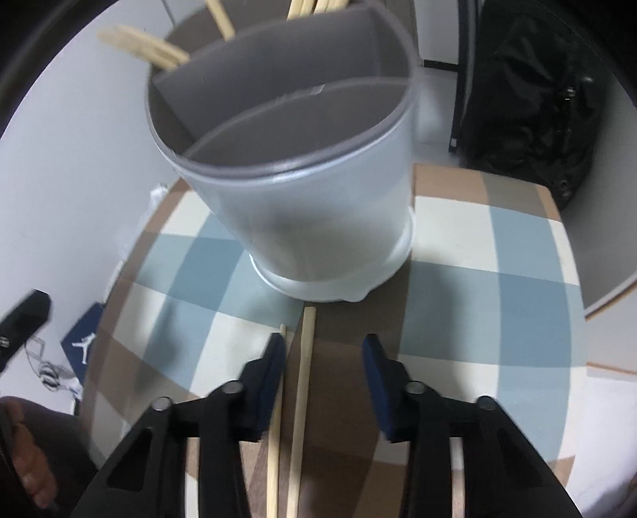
Q: Tell me the distance between the camera and pixel (456, 142). A rough figure will do. Tell me briefly.
A: Measured from the camera, pixel (456, 142) is 727 mm away.
Q: Give a pixel on a checked tablecloth, and its distance along the optical axis in millimeters.
A: (497, 247), 137 mm
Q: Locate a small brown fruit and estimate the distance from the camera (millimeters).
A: This image doesn't seem to have a small brown fruit in it.
Q: which is deeper pixel (394, 469) or pixel (513, 281)
Use a full sentence.
A: Comparing pixel (394, 469) with pixel (513, 281), the object at greater depth is pixel (513, 281).
